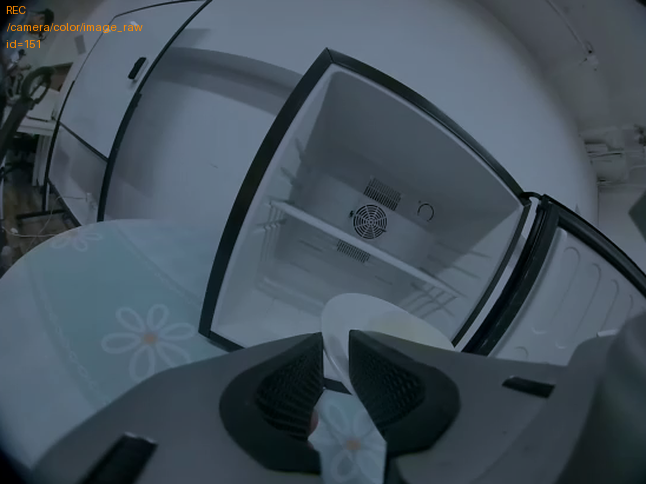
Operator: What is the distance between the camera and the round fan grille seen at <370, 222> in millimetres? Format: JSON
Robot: {"value_mm": 410}
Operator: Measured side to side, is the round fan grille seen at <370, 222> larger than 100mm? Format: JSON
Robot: {"value": false}
